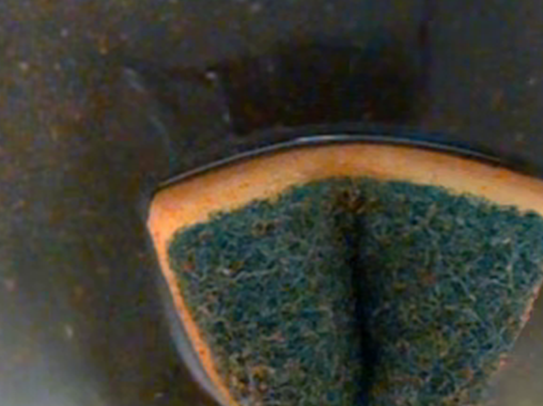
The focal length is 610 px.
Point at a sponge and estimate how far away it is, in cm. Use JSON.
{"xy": [356, 254], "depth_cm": 8.7}
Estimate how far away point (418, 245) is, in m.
0.09
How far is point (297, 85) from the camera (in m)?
0.09
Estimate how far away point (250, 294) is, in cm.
8.2
